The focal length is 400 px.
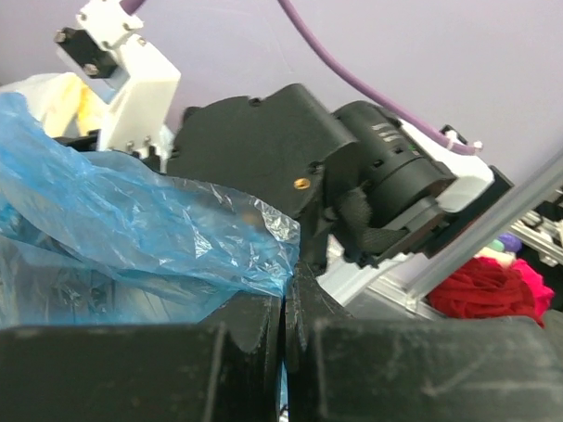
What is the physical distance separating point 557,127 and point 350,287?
39.0cm

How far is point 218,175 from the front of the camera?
0.139m

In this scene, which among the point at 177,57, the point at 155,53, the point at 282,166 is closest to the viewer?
the point at 282,166

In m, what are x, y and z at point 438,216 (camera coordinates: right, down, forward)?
(0.083, 0.003, 0.210)

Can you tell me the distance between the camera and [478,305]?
2.580ft

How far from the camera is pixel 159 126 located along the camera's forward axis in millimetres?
241

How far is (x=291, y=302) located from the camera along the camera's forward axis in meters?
0.095

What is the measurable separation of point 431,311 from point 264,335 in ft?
2.803

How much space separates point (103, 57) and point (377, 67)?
1.584ft

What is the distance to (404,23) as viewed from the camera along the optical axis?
0.547 meters

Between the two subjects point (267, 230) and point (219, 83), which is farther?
point (219, 83)

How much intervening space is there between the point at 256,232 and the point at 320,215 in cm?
5.8

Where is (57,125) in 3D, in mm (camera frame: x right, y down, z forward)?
(-220, -84, 395)

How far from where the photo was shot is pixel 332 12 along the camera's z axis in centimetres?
56.5

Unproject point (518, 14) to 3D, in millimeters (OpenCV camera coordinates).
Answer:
(304, -252, 502)

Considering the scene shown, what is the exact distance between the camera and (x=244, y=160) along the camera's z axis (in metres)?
0.140

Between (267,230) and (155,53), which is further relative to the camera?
(155,53)

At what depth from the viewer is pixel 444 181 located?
0.699ft

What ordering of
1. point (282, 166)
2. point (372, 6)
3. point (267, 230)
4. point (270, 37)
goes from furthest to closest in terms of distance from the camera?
point (270, 37) > point (372, 6) > point (282, 166) > point (267, 230)

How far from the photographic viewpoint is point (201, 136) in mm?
145

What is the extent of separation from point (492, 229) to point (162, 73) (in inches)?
25.50

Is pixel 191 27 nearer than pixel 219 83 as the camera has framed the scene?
Yes

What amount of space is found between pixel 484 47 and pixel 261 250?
55.9cm
